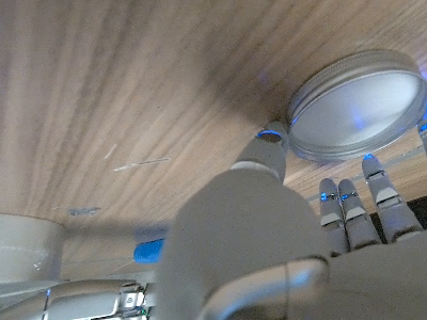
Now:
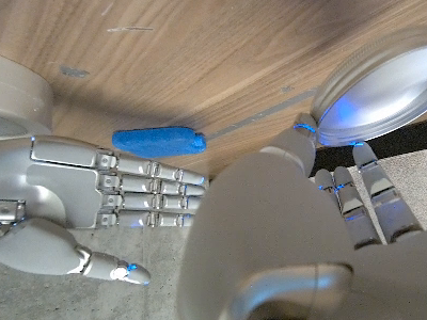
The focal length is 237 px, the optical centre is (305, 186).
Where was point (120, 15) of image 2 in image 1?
[127, 154]
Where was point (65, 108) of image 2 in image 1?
[80, 239]
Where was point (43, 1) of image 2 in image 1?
[31, 159]
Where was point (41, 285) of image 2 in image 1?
out of view
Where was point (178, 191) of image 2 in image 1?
out of view
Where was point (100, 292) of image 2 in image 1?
out of view
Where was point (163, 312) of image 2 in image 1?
out of view
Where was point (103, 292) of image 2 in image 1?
out of view
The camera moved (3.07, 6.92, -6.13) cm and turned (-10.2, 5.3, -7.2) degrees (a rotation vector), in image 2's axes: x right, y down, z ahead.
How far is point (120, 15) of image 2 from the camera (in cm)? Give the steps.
Same point in image 1: (127, 154)
Lens distortion: small, but non-square pixels can throw off triangulation
Depth by eye ≈ 19.1 cm
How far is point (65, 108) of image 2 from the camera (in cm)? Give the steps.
Same point in image 1: (80, 239)
Lens distortion: small, but non-square pixels can throw off triangulation
Depth by eye ≈ 31.7 cm
